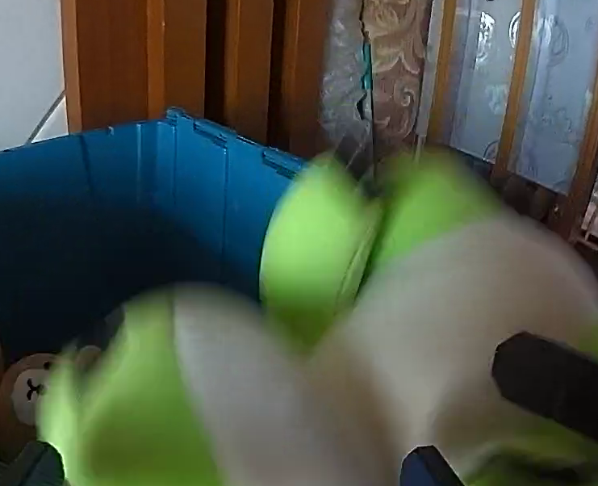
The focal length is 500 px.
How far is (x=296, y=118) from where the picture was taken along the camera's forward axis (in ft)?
3.16

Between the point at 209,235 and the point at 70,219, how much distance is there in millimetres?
160

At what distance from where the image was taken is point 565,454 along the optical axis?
0.12 metres

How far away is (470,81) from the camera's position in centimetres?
123.5

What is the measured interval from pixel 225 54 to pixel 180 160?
34.6cm

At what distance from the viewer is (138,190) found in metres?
0.57

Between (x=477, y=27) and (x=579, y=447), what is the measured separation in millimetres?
1283

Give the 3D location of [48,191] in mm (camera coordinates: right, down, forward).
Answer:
(-268, -63, 489)

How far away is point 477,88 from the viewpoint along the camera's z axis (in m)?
1.23

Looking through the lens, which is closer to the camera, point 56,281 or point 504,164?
point 56,281

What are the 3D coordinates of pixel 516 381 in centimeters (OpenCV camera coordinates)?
(5.7, 3.3, 11.7)

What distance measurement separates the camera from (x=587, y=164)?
41.16 inches

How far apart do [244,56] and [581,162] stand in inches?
32.08

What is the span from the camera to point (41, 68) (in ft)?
2.27

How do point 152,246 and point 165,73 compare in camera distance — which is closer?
point 152,246

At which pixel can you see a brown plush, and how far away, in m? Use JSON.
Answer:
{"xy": [24, 390], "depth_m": 0.331}

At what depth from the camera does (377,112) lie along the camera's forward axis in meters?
1.11

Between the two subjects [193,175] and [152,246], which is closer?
[193,175]
